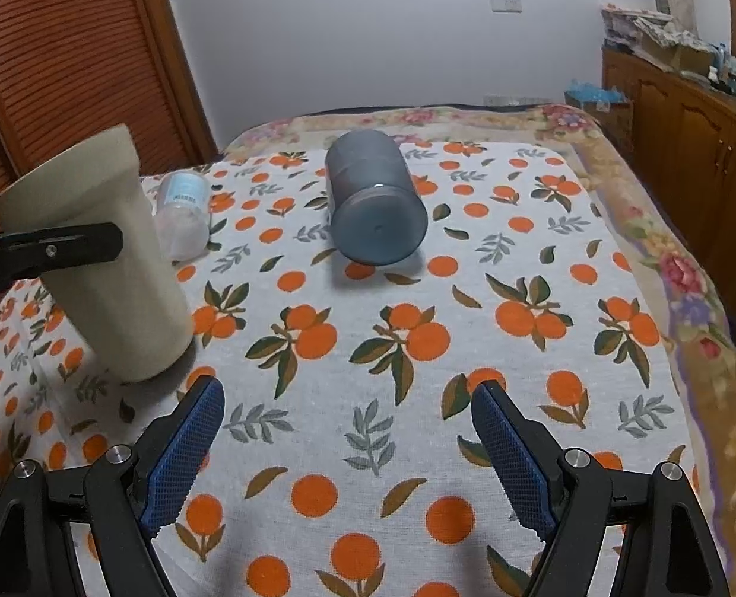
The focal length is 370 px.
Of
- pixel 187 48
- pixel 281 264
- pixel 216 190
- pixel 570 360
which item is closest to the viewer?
pixel 570 360

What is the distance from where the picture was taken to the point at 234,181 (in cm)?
38.7

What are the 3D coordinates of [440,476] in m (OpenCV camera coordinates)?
(0.033, 0.079, 0.146)

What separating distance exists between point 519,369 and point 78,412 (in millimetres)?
281

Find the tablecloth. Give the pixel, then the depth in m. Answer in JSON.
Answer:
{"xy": [358, 364], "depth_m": 0.196}

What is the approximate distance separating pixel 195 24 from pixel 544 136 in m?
2.102

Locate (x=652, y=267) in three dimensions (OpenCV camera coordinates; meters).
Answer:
(0.542, -0.052, 0.538)

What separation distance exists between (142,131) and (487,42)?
1.772 m

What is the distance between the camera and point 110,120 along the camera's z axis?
2.674 ft

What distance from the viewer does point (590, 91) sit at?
1.391m

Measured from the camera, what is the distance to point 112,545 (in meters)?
0.042

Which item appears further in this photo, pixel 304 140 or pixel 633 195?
pixel 304 140

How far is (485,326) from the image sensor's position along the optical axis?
20.1 centimetres

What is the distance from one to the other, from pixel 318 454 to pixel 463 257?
0.159 m

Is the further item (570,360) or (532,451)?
(570,360)

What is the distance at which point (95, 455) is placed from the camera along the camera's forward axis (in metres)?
0.162

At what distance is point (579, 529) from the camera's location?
5.2 cm

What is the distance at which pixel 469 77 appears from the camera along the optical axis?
174.9 cm
